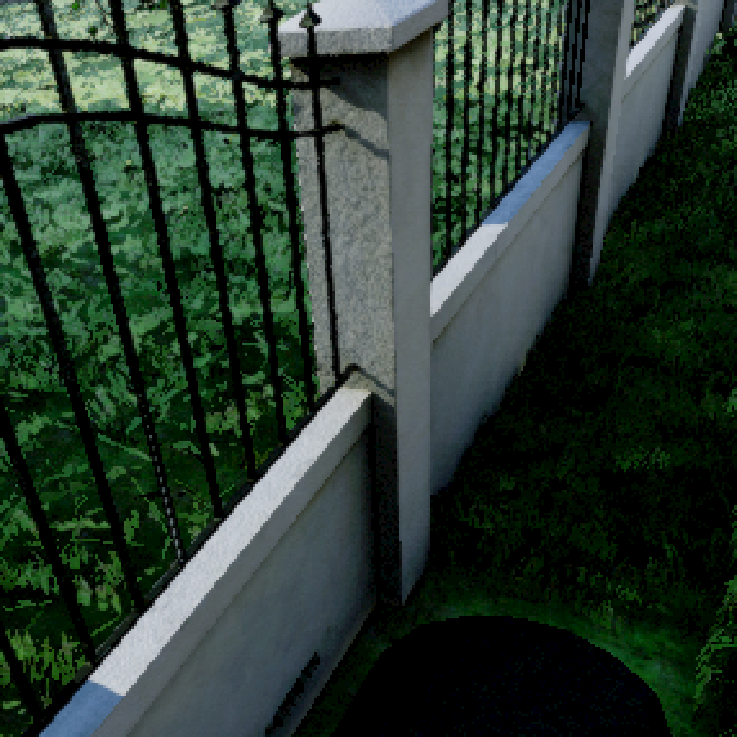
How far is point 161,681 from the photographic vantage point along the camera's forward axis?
7.45ft

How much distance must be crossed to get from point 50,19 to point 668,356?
492cm

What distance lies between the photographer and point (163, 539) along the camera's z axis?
4462 millimetres

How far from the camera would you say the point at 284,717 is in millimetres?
3208

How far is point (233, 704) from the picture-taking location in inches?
109

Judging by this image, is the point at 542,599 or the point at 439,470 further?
the point at 439,470

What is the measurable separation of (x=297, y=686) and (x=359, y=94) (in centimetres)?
222

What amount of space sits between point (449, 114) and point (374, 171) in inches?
42.4

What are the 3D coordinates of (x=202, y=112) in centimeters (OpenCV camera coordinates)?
(-234, -335, 1168)

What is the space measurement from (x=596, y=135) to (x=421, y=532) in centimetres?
353

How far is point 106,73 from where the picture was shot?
15422 millimetres

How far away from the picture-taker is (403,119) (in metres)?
3.03

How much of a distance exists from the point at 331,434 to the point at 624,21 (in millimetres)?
4186

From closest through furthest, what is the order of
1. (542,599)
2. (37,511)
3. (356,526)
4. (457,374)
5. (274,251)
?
1. (37,511)
2. (356,526)
3. (542,599)
4. (457,374)
5. (274,251)

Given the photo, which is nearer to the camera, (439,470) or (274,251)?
(439,470)

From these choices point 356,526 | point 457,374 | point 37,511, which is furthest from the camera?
point 457,374

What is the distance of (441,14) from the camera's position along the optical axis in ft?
10.1

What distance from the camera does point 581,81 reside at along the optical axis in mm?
6139

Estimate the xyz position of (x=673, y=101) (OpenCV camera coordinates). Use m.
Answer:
(2.96, -2.57, 9.71)

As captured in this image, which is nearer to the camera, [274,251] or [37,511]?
[37,511]

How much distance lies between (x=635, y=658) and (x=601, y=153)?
3873mm

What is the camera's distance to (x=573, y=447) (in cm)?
500

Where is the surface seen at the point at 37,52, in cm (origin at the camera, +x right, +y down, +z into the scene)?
(-755, -694, 1903)
